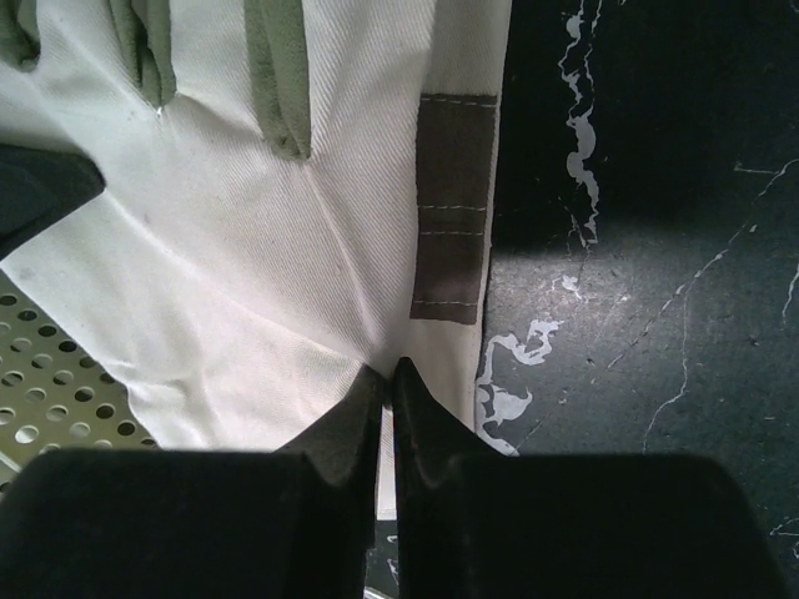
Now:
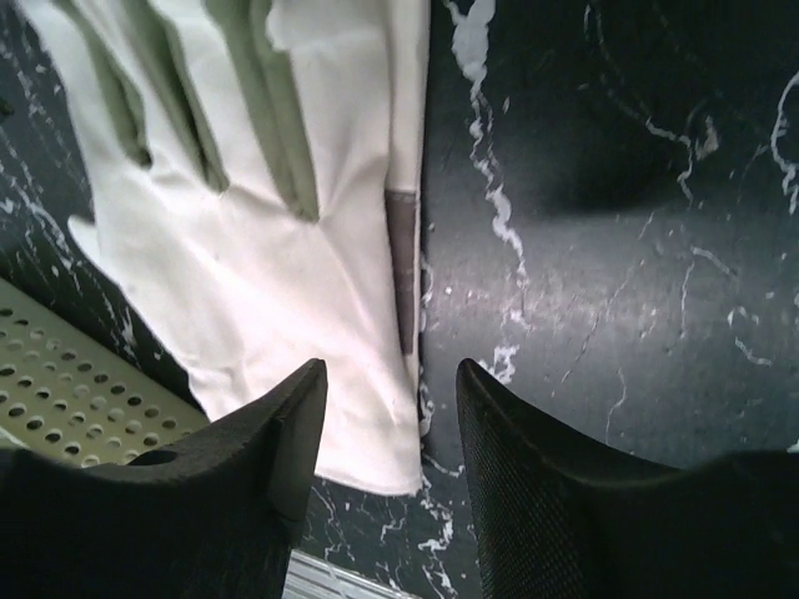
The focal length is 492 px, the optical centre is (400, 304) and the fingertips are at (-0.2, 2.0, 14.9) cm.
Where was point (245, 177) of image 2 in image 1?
[204, 78]
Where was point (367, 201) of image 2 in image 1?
[390, 126]
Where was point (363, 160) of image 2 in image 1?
[390, 53]
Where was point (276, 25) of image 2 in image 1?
out of view
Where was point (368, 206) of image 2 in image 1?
[391, 134]
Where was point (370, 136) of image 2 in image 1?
[403, 13]
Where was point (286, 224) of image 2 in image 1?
[258, 161]
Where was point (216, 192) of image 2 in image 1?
[152, 105]
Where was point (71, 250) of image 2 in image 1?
out of view
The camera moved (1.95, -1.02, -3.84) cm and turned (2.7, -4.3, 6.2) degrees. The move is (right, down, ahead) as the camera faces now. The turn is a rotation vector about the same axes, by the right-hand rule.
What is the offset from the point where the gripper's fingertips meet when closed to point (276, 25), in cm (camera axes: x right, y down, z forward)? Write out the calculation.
Match in image 1: out of view, so can't triangulate
Depth by eye ≈ 13.7 cm
Right of the camera = (x − centre x) × depth / focal length = (276 − 400) × 13.7 / 492 = -3.5 cm
Down from the camera = (y − centre y) × depth / focal length = (25 − 304) × 13.7 / 492 = -7.8 cm
Offset = (right, down, depth) − fingertips = (-3.5, -7.8, 13.7) − (-0.2, 2.0, 14.9) = (-3.3, -9.8, -1.2) cm
Between the fingers? no
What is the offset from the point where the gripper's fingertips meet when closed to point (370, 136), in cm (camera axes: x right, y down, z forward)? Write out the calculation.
Match in image 1: (403, 13)
Lens distortion: small
Corrected for the turn = (403, 13) rotated by (-2.7, 4.3, -6.2) degrees = (410, 43)
Parallax in y = 43 − 136 = -93 px
Pixels from centre = 43 − 304 = -261 px
Depth = (focal length × move down − pixels from centre × move ahead) / parallax = (492 × (-1.02) − (-261) × (-3.84)) / (-93) = (-501.84 − 1002.24) / (-93) = -1504.08 / (-93) = 16.2 cm
Right of the camera = (x − centre x) × depth / focal length = (370 − 400) × 16.2 / 492 = -1.0 cm
Down from the camera = (y − centre y) × depth / focal length = (136 − 304) × 16.2 / 492 = -5.5 cm
Offset = (right, down, depth) − fingertips = (-1.0, -5.5, 16.2) − (-0.2, 2.0, 14.9) = (-0.8, -7.5, 1.3) cm
Between the fingers? no
